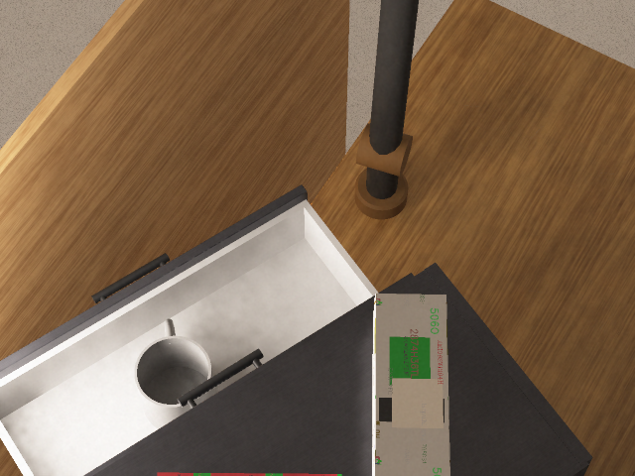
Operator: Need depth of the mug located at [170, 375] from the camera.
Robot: 5.6 feet
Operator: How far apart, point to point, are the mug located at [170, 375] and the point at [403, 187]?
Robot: 1.7 feet
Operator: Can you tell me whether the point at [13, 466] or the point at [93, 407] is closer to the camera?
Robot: the point at [93, 407]
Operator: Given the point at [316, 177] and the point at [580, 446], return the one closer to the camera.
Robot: the point at [580, 446]
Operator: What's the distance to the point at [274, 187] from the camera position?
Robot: 8.7 feet
